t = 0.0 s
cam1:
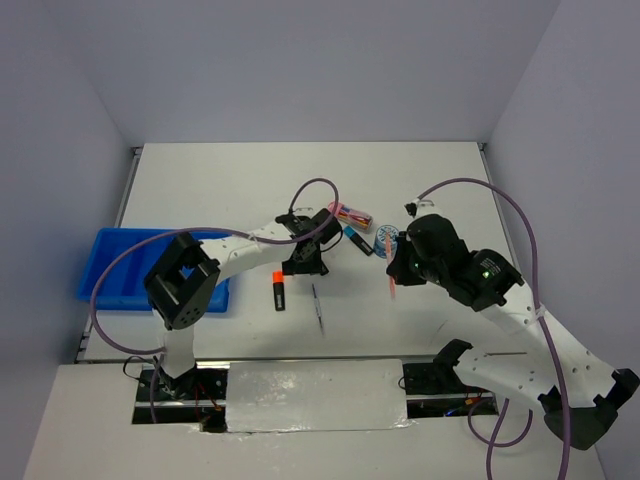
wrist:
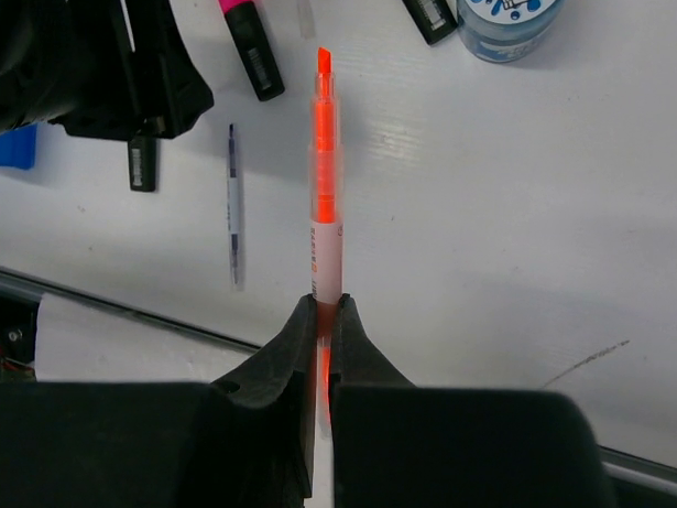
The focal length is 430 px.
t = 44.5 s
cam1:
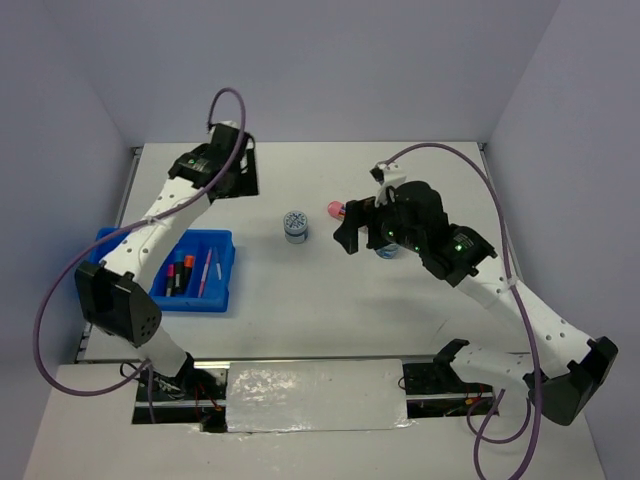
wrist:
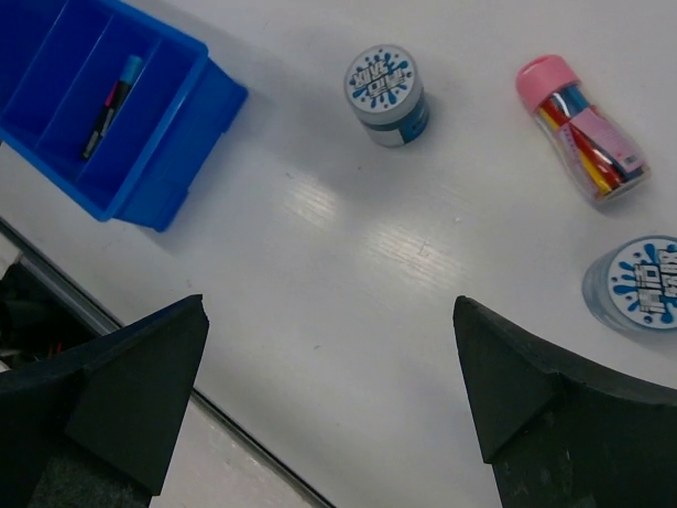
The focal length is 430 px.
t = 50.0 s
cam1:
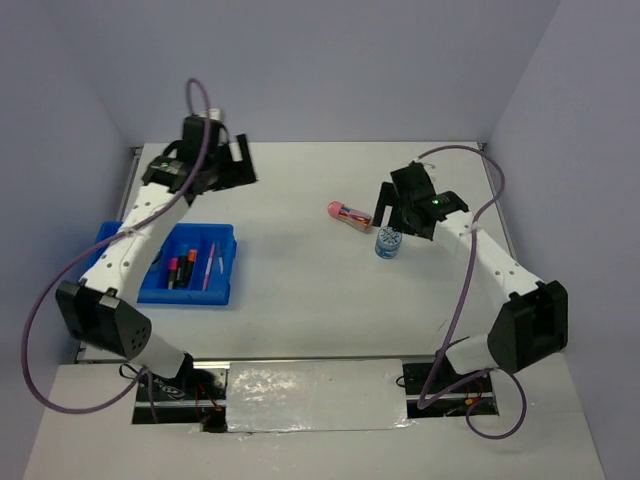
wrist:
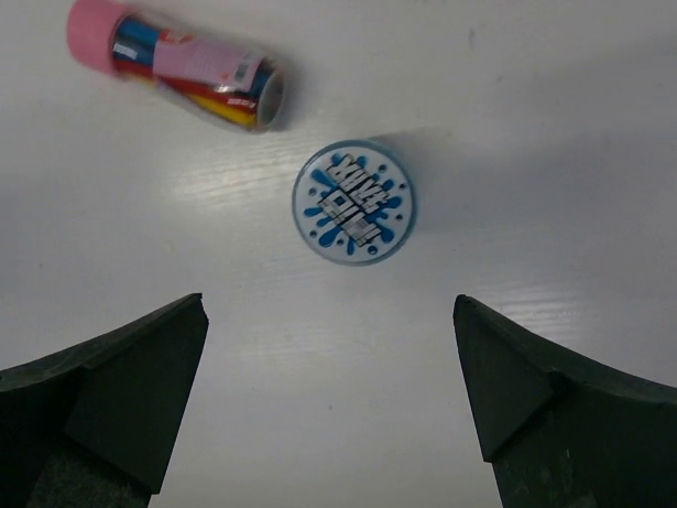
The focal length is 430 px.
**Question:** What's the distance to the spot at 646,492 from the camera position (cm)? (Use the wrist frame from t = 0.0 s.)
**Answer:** 31.6

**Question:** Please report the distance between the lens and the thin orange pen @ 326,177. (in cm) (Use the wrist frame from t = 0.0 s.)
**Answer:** 11.9

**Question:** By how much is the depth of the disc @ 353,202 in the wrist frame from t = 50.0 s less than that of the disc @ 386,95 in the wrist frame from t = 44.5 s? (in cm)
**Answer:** 14.1

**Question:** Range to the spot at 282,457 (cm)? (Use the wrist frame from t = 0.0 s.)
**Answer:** 5.8

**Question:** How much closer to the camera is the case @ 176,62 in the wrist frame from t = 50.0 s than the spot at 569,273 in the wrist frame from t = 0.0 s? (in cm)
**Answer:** 7.6

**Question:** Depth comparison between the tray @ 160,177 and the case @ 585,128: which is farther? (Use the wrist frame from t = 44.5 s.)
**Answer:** tray

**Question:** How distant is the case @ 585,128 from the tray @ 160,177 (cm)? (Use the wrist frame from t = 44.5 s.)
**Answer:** 39.1

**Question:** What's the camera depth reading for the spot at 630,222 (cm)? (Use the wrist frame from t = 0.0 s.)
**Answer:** 29.7

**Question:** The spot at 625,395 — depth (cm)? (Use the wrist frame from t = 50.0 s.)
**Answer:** 6.6

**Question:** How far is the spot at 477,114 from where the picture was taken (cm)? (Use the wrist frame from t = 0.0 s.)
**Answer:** 31.4

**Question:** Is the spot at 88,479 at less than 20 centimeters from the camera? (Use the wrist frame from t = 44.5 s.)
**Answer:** yes

